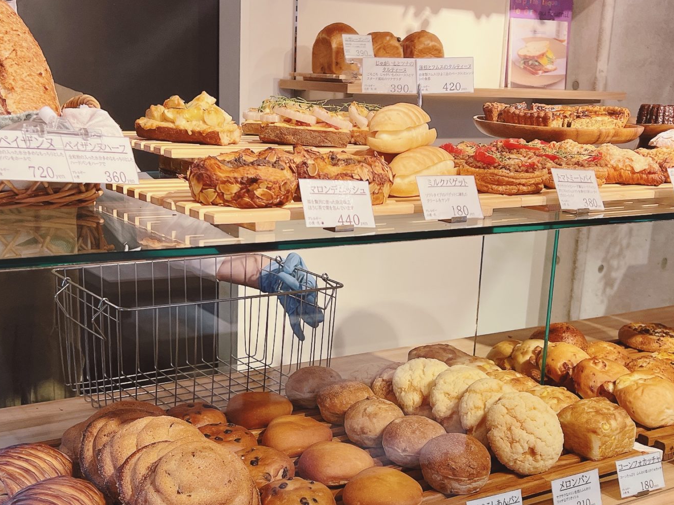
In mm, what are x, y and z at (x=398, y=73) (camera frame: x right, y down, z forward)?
(133, -381, 1978)

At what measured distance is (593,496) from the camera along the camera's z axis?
4.50 ft

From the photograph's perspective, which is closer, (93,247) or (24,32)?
(93,247)

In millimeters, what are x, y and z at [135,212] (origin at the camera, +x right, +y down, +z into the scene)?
(-262, -50, 1192)

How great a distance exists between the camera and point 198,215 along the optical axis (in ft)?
3.91

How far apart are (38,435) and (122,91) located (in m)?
2.42

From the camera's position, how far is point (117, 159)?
1146 millimetres

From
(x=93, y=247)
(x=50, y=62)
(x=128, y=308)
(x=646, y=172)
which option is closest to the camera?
(x=93, y=247)

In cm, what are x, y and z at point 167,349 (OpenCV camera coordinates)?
(-25, 14, 132)

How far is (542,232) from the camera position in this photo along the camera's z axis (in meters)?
1.41

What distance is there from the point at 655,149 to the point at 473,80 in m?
0.42

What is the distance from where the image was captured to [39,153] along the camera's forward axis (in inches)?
42.6

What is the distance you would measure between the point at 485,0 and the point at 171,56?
4.98 ft

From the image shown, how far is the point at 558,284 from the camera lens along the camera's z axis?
167 centimetres

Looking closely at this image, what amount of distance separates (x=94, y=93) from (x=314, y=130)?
73.1 inches

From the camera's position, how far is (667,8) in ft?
15.5

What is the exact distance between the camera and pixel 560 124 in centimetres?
206

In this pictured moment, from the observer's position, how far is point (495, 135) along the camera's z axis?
7.10 ft

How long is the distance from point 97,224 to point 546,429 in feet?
2.39

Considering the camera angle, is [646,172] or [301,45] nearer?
[646,172]

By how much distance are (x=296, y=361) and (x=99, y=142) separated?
1.65 ft

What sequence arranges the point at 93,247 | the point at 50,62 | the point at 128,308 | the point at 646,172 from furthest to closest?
the point at 50,62 → the point at 646,172 → the point at 128,308 → the point at 93,247

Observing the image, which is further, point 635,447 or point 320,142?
point 320,142
